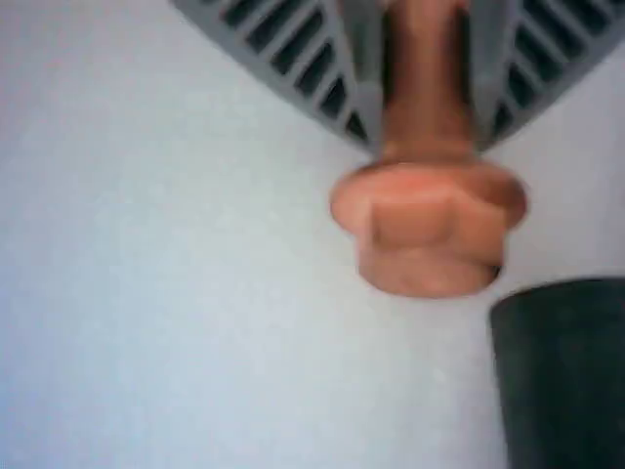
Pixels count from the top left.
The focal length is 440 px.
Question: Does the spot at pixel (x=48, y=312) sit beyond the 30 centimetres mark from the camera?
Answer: no

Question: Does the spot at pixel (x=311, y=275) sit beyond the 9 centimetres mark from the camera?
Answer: yes

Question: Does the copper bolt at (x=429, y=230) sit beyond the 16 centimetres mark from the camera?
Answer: no

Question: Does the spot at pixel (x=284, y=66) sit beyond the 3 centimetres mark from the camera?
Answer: yes

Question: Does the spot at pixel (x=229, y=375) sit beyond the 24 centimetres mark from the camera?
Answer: no

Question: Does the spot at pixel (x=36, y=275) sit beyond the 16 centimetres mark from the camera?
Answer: no

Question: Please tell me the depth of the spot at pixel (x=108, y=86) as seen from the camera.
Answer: roughly 9.9 centimetres

